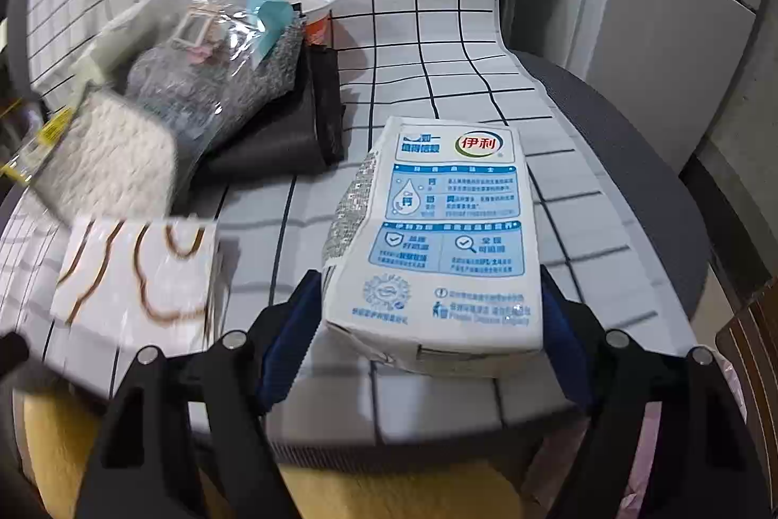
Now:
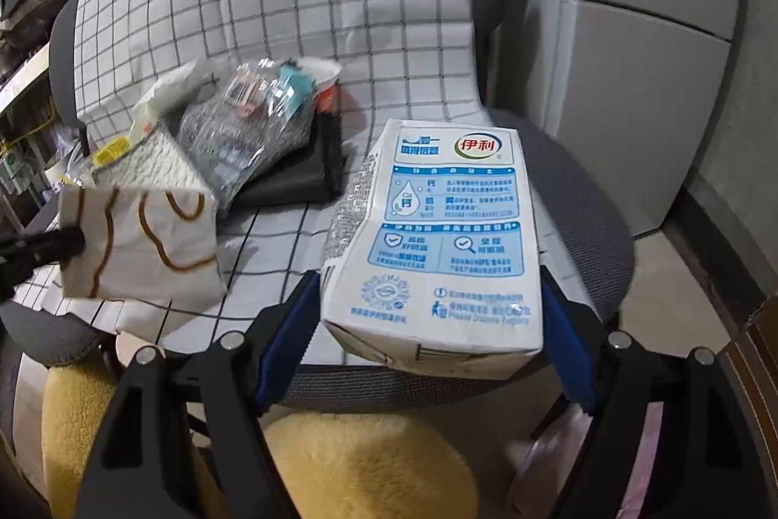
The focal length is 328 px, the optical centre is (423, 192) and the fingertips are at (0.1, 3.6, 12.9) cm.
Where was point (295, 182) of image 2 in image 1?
[275, 148]
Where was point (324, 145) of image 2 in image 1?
[316, 93]
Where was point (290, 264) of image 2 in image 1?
[278, 255]
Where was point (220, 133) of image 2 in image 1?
[167, 88]
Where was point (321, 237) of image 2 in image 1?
[318, 228]
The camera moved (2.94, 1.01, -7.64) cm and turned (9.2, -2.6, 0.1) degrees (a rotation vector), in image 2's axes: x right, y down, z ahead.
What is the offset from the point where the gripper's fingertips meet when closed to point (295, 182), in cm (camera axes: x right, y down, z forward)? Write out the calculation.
In image 1: (275, 148)
Lens distortion: too large to triangulate
Estimated depth: about 25.2 cm
Right of the camera: about -10.4 cm
Down from the camera: about -0.9 cm
Offset = (right, down, depth) - fingertips = (-10.4, -0.9, 25.2) - (0.1, 3.6, 12.9) = (-10.5, -4.5, 12.3) cm
Between the fingers? no
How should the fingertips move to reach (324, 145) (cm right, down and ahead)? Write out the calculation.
In image 1: (316, 93)
Lens distortion: small
With the camera's turn undone = (316, 93) rotated by (-9.2, 2.6, -0.1) degrees = (335, 149)
Shift in x = 335 - 324 = 11 px
Pixels from centre = 335 - 423 = -88 px
Depth = (focal length * move right - pixels from centre * move ahead) / shift = (328 * 2.94 - (-88) * (-7.64)) / 11 = (964.32 - 672.32) / 11 = 292 / 11 = 26.5 cm
Right of the camera: about -8.4 cm
Down from the camera: about -4.0 cm
Offset = (right, down, depth) - fingertips = (-8.4, -4.0, 26.5) - (0.1, 3.6, 12.9) = (-8.5, -7.6, 13.6) cm
Between the fingers? no
